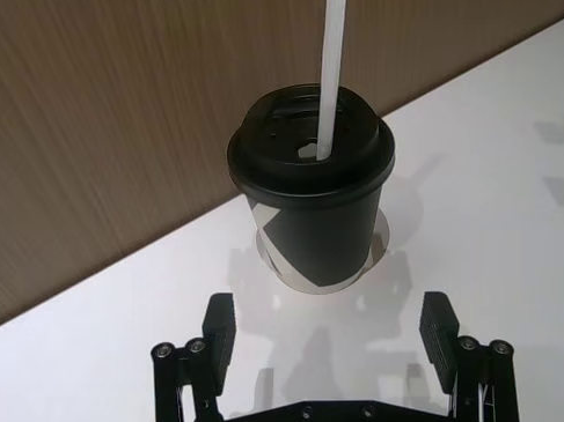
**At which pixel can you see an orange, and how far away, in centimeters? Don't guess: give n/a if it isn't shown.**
n/a

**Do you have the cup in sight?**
Yes.

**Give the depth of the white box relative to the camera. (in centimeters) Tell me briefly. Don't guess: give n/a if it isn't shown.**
n/a

